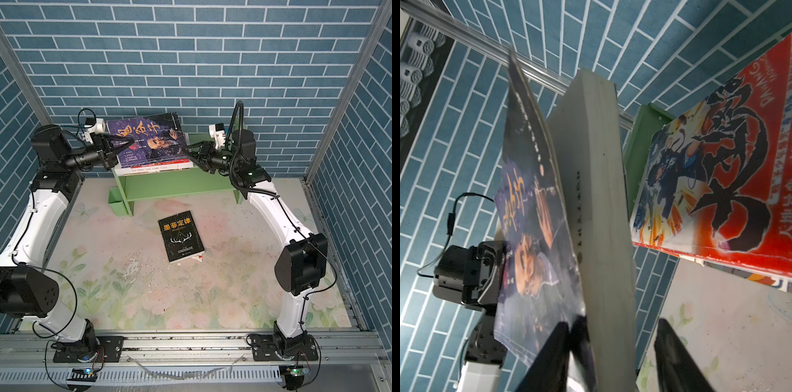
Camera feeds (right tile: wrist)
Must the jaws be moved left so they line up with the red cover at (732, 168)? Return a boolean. false
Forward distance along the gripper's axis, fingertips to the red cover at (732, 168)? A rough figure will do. 10 cm forward.
